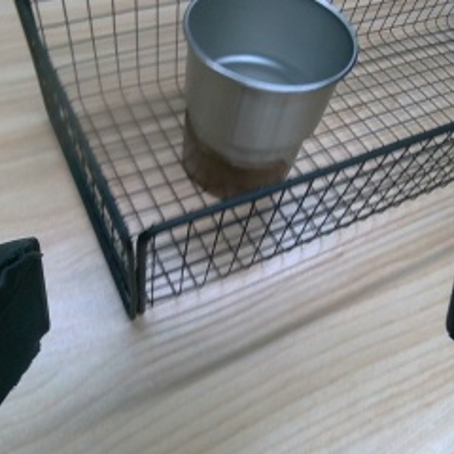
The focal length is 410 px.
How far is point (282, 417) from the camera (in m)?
0.182
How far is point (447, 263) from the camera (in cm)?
23.2
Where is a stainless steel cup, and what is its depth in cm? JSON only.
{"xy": [273, 48], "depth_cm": 22.6}
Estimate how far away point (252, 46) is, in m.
0.227
